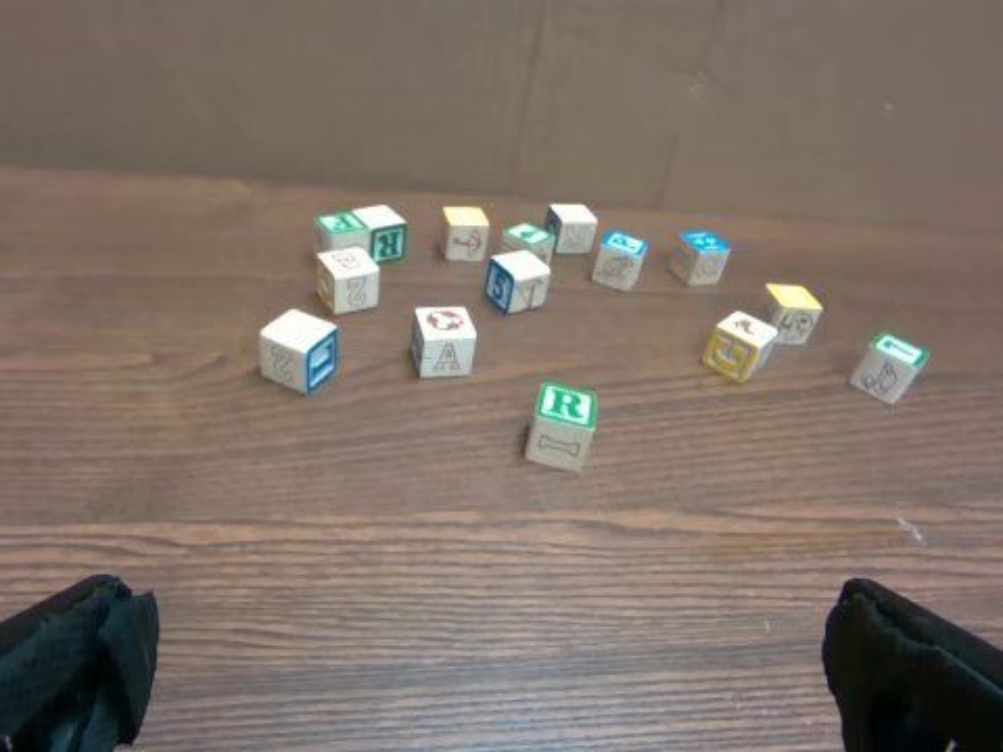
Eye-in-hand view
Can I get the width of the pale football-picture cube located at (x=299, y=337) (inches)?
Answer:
around 1.7 in
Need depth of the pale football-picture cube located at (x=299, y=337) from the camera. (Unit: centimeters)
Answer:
around 35.7 cm
